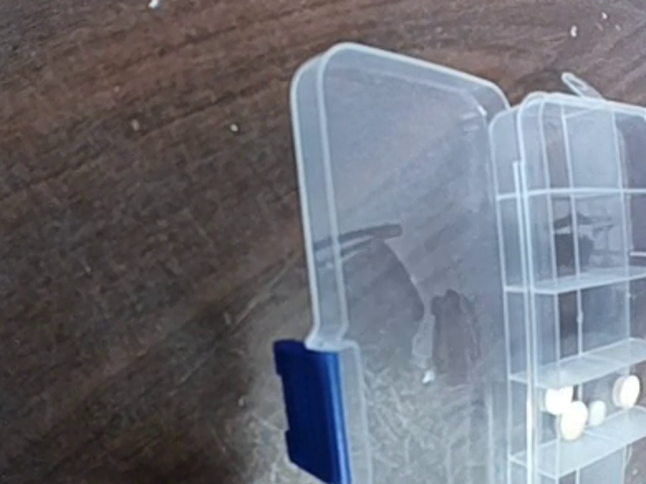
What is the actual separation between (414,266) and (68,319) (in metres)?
0.080

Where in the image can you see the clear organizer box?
(592,211)

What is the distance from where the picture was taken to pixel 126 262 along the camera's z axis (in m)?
0.108

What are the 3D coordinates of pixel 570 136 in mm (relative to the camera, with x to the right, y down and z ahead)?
(74, -33, 156)

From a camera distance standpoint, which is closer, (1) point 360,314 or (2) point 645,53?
(1) point 360,314

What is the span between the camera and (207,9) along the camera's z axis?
116mm

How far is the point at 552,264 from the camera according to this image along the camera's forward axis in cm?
15.0

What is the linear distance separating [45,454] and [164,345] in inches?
1.37

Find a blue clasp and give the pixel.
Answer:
(315, 410)

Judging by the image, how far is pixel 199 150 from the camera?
4.53 inches

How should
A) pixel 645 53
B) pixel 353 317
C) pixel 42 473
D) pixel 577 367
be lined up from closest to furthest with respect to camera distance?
1. pixel 42 473
2. pixel 353 317
3. pixel 577 367
4. pixel 645 53

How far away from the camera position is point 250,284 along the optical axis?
11.9 cm

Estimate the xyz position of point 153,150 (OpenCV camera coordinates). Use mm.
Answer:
(-35, -19, 111)

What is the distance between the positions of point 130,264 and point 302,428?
4.8 centimetres

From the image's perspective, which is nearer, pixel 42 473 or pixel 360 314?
pixel 42 473

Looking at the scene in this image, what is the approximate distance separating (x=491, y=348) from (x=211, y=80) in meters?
0.097

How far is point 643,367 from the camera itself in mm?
170

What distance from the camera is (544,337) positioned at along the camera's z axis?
5.72 inches

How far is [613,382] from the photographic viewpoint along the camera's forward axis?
6.23 inches
